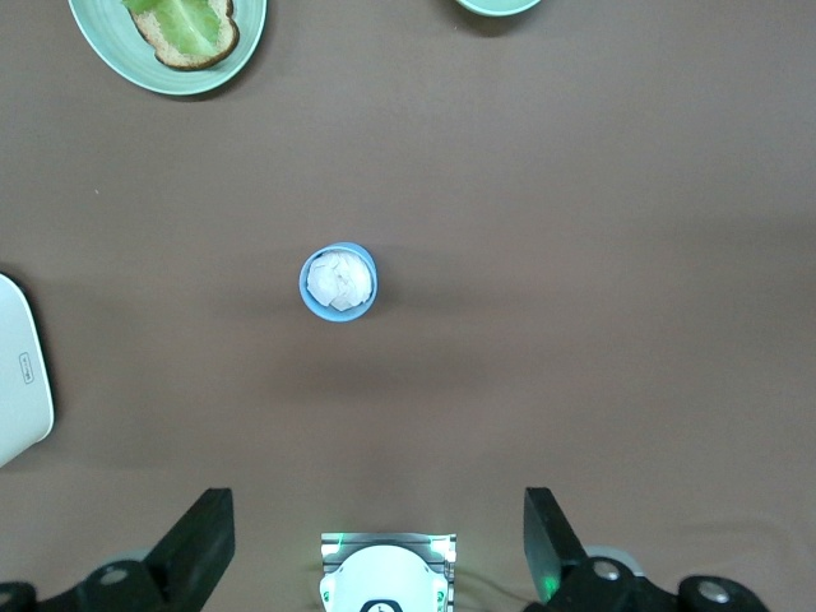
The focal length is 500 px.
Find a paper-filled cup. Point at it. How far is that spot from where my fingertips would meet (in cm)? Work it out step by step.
Where the fingertips would meet: pixel (381, 498), depth ≈ 16.4 cm
Paper-filled cup: pixel (338, 277), depth ≈ 54.0 cm
Ahead = object depth − fingertip depth = 54.0 − 16.4 = 37.6 cm
Right of the fingertips ≈ -7.0 cm
Down from the fingertips ≈ -10.0 cm
Straight-line distance = √(ahead² + right² + down²) = √(37.6² + (-7.0)² + (-10.0)²) = 39.5 cm
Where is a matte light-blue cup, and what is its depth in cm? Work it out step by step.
Pixel: (329, 313)
Edges: (300, 282), (376, 282)
Apparent span = 376 − 300 = 76 px
Actual span ≈ 8.0 cm
Depth = focal length × actual span / apparent span = 500 × 8.0 / 76 = 52.6 cm
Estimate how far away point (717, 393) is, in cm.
66.1
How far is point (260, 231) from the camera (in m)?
0.590
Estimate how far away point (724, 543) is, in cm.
73.2
